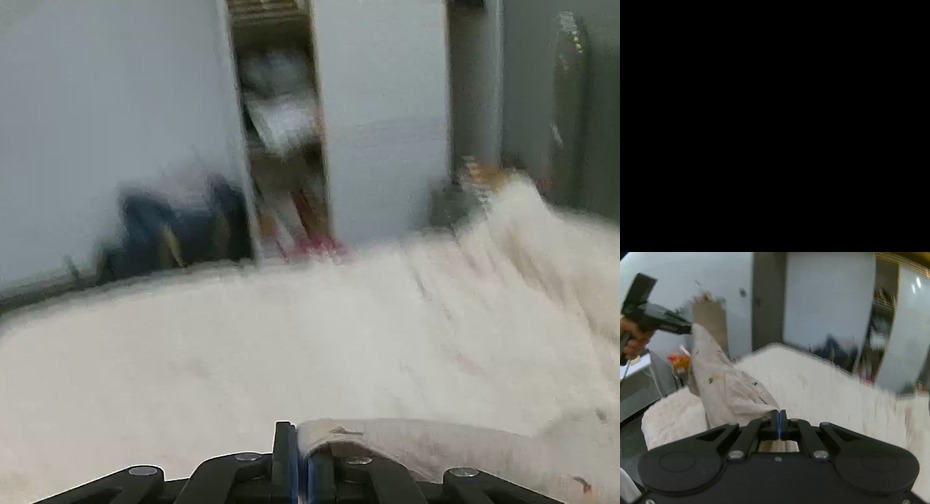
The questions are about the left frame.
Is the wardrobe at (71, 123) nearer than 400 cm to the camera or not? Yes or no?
Yes

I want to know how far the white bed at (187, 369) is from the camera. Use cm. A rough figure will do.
98 cm

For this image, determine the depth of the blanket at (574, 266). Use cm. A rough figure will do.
108 cm

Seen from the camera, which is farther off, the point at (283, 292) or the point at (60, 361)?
The point at (283, 292)

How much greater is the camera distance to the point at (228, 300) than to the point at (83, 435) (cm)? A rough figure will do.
34 cm

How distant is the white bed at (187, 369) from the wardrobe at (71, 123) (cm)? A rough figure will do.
162 cm

